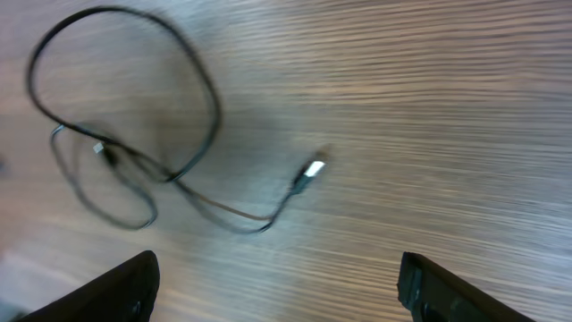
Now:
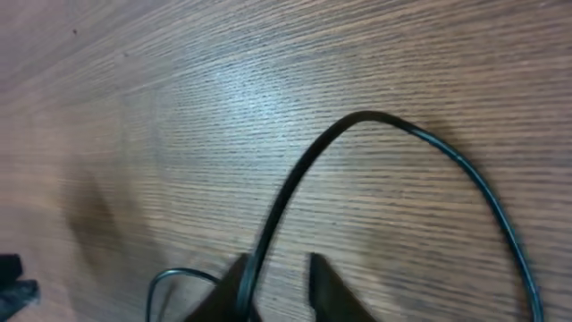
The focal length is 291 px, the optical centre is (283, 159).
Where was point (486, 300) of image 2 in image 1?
[203, 104]
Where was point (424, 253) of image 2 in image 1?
[177, 86]
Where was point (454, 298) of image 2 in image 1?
[193, 106]
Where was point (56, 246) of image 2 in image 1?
out of view
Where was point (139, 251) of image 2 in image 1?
[44, 124]
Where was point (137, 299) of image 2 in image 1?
[55, 156]
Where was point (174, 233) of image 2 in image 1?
[60, 105]
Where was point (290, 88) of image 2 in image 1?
out of view
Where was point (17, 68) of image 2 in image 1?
out of view
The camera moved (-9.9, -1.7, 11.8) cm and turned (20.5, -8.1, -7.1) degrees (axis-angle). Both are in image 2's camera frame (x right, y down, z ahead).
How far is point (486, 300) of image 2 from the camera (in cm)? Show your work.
Match in image 1: (203, 104)
Lens distortion: small
Corrected for the turn = (203, 104) rotated by (-20.5, 8.1, 7.1) degrees = (247, 203)
Parallax in x = 247 - 486 = -239 px
Pixels from centre = 247 - 283 = -36 px
Depth = (focal length × move right - pixels from centre × move ahead) / parallax = (291 × (-9.9) - (-36) × 11.8) / (-239) = (-2880.9 - (-424.8)) / (-239) = -2456.1 / (-239) = 10.3 cm
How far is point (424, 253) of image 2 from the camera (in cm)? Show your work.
Match in image 1: (177, 86)
Lens distortion: small
Corrected for the turn = (177, 86) rotated by (-20.5, 8.1, 7.1) degrees = (227, 183)
Parallax in x = 227 - 424 = -197 px
Pixels from centre = 227 - 283 = -56 px
Depth = (focal length × move right - pixels from centre × move ahead) / parallax = (291 × (-9.9) - (-56) × 11.8) / (-197) = (-2880.9 - (-660.8)) / (-197) = -2220.1 / (-197) = 11.3 cm
